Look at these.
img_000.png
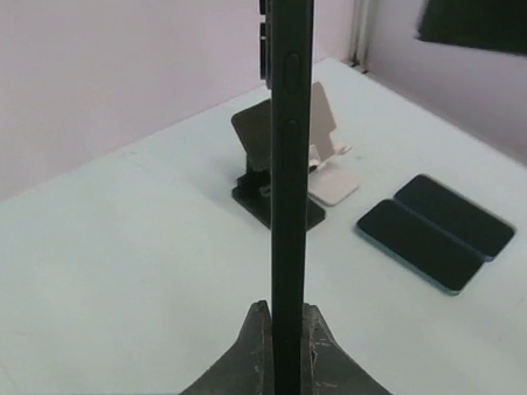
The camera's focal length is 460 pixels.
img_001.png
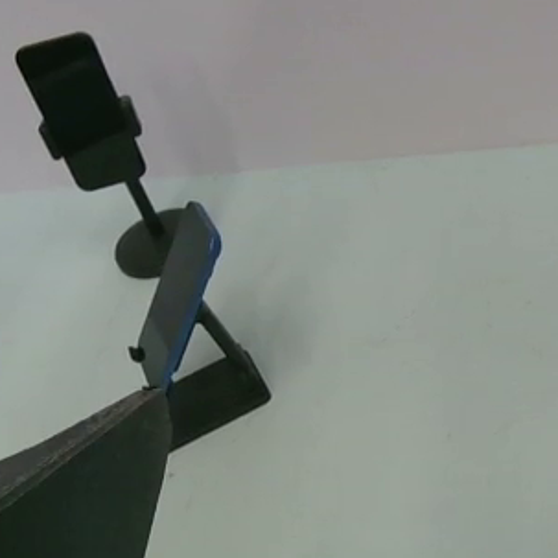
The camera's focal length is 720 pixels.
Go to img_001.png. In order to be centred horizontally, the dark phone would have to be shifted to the right.
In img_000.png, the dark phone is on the right.
